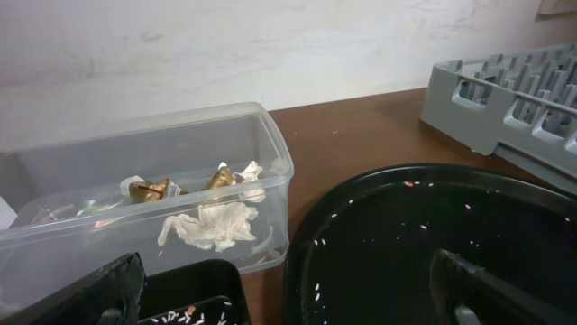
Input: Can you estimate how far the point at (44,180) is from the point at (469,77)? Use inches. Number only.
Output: 24.5
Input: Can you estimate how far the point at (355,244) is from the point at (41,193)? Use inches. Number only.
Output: 15.7
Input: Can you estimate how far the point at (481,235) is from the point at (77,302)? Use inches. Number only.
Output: 14.1
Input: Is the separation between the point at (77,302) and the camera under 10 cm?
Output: Yes
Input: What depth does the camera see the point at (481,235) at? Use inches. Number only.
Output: 12.3
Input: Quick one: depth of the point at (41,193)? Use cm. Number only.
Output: 37.4
